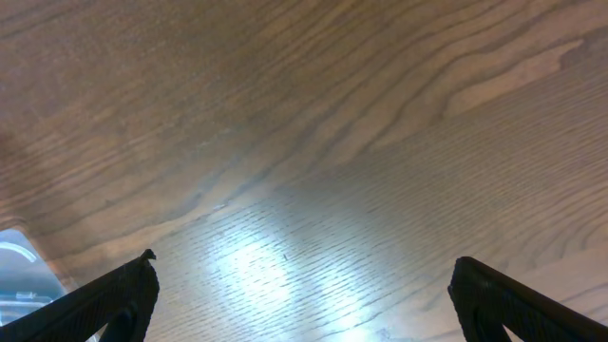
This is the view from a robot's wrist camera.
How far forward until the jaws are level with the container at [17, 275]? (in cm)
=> Approx. 13.9 cm.
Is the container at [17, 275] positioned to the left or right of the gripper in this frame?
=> Left.
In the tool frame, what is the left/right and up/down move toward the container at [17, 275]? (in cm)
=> Left 25.9 cm, down 13.2 cm.
